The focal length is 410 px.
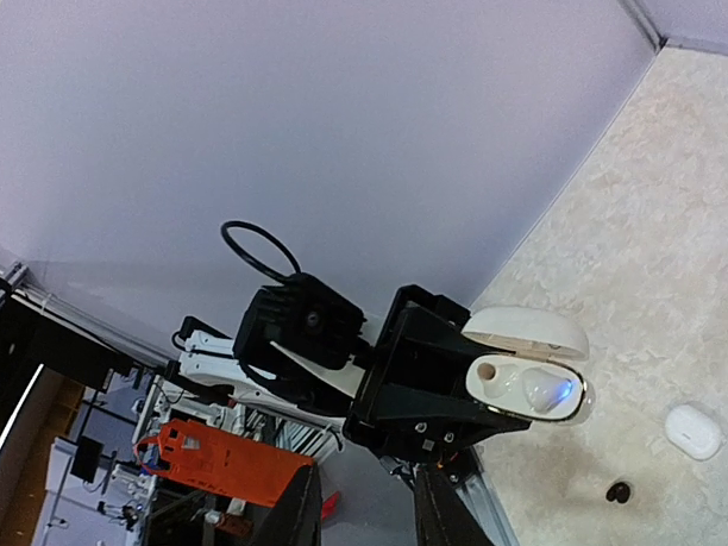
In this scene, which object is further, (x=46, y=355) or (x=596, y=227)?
(x=46, y=355)

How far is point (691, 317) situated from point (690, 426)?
0.127 metres

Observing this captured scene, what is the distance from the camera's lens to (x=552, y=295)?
54.0 centimetres

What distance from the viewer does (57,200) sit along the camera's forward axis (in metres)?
0.518

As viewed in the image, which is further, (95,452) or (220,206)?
(95,452)

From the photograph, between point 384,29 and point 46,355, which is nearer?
point 384,29

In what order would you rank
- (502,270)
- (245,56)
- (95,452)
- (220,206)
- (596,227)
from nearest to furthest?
(245,56)
(596,227)
(220,206)
(502,270)
(95,452)

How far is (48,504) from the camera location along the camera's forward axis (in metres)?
2.357

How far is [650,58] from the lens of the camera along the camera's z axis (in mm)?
553

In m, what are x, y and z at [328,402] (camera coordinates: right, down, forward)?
(-0.030, 0.110, 0.334)

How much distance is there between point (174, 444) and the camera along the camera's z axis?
69.0 cm

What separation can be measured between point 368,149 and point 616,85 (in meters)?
0.471

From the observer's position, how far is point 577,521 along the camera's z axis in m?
0.347

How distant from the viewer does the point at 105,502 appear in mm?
2726

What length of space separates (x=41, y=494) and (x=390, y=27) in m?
4.941

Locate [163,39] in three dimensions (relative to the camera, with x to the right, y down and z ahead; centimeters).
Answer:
(-27.2, -31.7, 44.3)

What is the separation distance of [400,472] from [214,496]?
325.0cm

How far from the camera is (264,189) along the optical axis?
57.8 cm

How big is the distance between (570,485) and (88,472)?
3677 mm

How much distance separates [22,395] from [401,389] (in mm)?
5249

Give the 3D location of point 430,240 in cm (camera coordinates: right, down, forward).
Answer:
(10.8, -5.2, 65.7)

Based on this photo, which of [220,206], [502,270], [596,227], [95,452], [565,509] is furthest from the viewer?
[95,452]

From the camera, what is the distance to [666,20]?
1.542 feet
